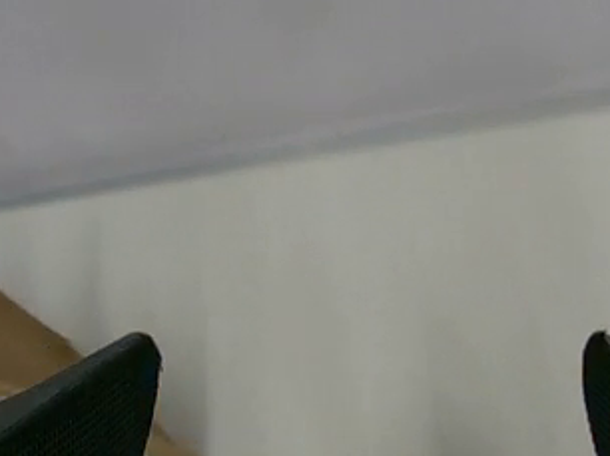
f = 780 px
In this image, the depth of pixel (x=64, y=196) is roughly 590 millimeters.
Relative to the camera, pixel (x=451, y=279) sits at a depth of 501 millimeters.
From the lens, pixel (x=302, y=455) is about 457 millimeters away.
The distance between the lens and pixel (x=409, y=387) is 468 millimeters.
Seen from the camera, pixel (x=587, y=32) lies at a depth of 497 millimeters.
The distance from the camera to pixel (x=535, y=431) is 441 millimeters.
